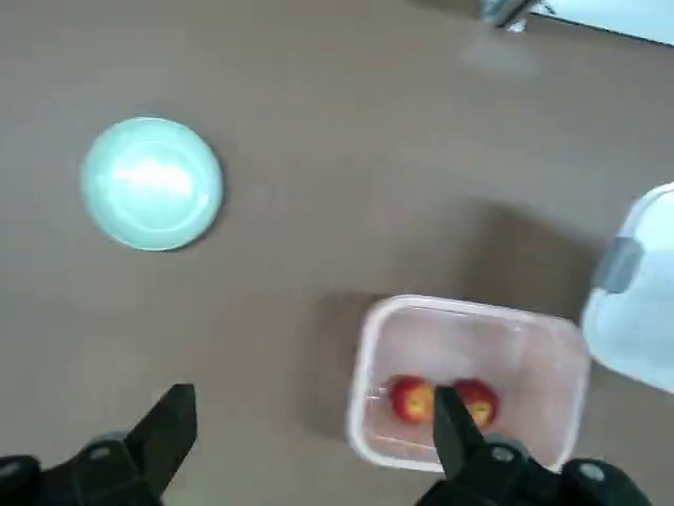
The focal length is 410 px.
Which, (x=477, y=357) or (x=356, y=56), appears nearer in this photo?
(x=356, y=56)

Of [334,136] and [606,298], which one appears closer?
[606,298]

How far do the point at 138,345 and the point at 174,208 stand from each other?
227mm

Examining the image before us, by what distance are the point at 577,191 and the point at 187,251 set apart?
0.671m

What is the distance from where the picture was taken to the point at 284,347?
0.675m

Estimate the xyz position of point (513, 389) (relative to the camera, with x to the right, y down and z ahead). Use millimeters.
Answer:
(309, 231, 720)

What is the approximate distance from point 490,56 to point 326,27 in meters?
0.276

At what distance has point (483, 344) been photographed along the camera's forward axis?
2.326ft

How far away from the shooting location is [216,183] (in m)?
0.628

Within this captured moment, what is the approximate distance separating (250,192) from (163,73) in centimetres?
22.4

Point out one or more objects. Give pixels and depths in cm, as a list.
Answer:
- plate [153, 181]: 62.5 cm

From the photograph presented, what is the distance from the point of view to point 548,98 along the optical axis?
69.6cm

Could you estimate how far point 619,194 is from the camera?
720 millimetres

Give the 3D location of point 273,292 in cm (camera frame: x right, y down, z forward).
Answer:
(-10.7, 5.5, 66.8)

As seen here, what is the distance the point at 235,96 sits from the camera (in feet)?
2.106

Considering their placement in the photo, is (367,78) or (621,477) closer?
(621,477)

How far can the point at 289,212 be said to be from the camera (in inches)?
26.08

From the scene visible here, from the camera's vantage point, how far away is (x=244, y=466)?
681 millimetres
